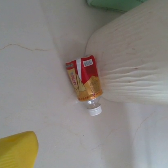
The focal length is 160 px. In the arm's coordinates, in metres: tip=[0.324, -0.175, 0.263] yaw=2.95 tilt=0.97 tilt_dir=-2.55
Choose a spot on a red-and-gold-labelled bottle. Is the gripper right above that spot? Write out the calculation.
Red-and-gold-labelled bottle: at (84, 82)
Where the gripper would land: (1, 119)
Error right in the picture ~ 0.131 m
Error up in the picture ~ 0.069 m
Picture right, in the arm's axes = (cos(yaw), sin(yaw)) = (cos(2.95), sin(2.95)) = (-0.982, 0.190)
Picture up, in the arm's axes = (-sin(yaw), cos(yaw)) = (-0.190, -0.982)
Move = error right * picture right + error up * picture up = 0.131 * (-0.982, 0.190) + 0.069 * (-0.190, -0.982) = (-0.142, -0.043) m
New position = tip + move = (0.324, -0.175) + (-0.142, -0.043) = (0.182, -0.218) m
Distance to move = sqrt((-0.142)**2 + (-0.043)**2) = 0.148 m
Lined up (within 0.02 m)? 0.148 >= 0.02, so no
